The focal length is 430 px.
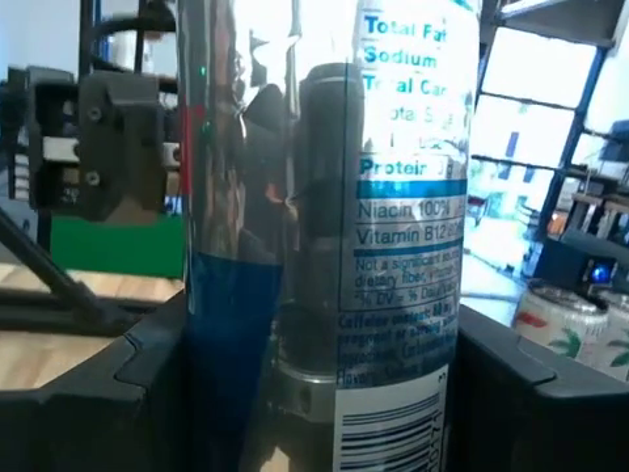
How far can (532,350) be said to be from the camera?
7.4 cm

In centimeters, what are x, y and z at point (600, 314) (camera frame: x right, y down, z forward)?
(20.4, 5.6, 32.1)

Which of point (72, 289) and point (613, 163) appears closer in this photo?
point (72, 289)

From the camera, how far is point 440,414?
0.076 meters

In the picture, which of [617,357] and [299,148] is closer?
[299,148]

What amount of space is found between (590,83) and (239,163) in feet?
16.604

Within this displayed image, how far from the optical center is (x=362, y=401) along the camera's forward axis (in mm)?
65

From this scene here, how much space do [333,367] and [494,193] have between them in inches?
194.32

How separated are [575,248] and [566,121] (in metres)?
1.716

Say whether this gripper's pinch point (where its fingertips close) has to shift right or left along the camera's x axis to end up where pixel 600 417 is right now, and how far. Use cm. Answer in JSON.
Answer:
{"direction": "right", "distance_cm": 3.2}

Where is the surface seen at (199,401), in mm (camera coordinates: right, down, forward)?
(-21, 30, 74)

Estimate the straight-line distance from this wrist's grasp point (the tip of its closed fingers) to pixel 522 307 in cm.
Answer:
27.9

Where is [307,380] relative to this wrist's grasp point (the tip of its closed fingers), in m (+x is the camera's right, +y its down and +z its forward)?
(-0.002, 0.005, -0.045)

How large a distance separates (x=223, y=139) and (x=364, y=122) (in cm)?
2.2

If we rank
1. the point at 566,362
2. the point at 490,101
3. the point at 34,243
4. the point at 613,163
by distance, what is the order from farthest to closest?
1. the point at 490,101
2. the point at 613,163
3. the point at 34,243
4. the point at 566,362

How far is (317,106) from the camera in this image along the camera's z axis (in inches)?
2.39

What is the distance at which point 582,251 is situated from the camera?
3098 millimetres

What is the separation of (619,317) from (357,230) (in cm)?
35.0

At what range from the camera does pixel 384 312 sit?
6.5 cm

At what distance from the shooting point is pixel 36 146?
0.165 m

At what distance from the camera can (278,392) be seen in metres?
0.066

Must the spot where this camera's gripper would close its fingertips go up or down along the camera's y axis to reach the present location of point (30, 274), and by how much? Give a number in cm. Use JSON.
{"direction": "down", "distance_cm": 4.2}

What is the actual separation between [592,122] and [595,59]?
59.0 centimetres

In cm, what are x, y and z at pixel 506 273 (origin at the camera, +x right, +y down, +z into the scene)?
(164.7, 32.1, 382.2)

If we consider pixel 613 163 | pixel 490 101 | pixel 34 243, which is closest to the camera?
pixel 34 243

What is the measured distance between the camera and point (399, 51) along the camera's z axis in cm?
6.2

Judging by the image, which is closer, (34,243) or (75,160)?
(75,160)
